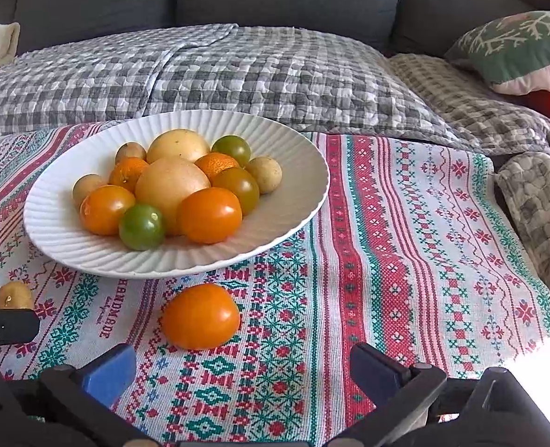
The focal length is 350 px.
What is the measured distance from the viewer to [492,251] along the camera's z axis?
239mm

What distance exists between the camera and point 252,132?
0.292 meters

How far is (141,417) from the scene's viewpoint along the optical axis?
5.13 inches

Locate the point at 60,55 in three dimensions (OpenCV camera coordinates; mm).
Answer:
(-486, -418, 637)

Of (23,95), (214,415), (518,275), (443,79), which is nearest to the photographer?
(214,415)

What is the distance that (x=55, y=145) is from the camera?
1.107ft

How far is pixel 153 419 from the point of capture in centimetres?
13.0

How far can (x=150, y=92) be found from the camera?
380mm

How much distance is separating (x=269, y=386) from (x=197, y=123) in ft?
0.778

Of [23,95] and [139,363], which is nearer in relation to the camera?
[139,363]

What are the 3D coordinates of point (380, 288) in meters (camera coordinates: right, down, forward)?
(0.062, 0.036, 0.194)

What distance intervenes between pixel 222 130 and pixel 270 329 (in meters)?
0.188

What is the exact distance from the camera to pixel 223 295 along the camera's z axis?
165mm

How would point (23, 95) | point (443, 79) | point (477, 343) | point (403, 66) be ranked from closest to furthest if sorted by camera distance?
point (477, 343), point (23, 95), point (443, 79), point (403, 66)

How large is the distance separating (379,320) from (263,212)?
0.096 m

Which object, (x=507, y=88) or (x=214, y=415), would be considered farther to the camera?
(x=507, y=88)

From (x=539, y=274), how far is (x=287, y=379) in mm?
242

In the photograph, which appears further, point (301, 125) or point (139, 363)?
point (301, 125)

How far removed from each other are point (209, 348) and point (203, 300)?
0.028 meters

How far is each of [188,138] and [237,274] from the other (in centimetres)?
11.5

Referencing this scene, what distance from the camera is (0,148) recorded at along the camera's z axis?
13.49 inches

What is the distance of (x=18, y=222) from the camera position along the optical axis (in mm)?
228

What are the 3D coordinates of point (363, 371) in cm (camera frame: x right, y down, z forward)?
(3.2, 5.1, 11.2)
